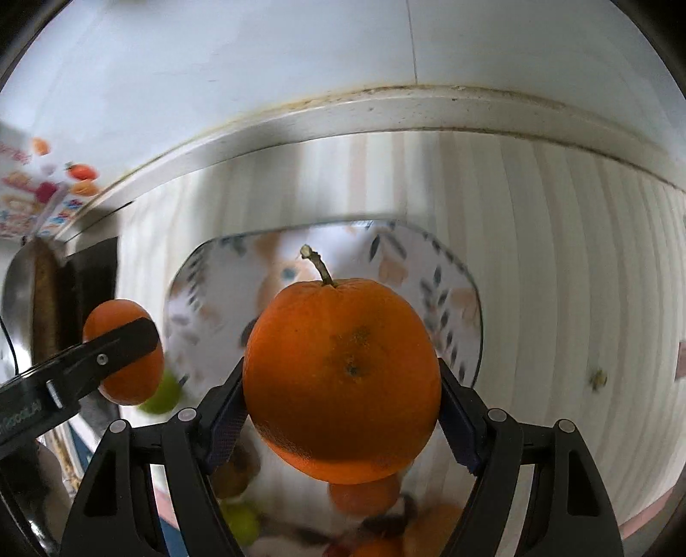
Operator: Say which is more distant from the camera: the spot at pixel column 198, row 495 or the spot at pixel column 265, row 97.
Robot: The spot at pixel column 265, row 97
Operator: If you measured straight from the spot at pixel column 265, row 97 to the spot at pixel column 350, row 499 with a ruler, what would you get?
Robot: 32.6 cm
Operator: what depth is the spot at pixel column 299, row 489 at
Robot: 19.7 cm
